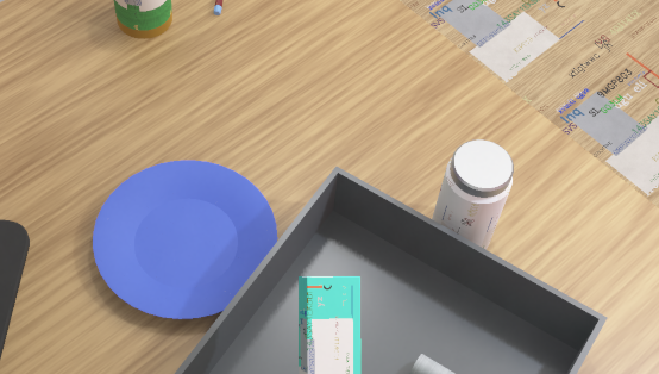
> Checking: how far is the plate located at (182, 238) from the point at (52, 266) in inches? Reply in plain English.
Around 5.3 inches.
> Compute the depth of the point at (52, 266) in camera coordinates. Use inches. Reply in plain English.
About 42.3 inches.
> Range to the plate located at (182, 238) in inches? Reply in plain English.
The depth is 43.2 inches.
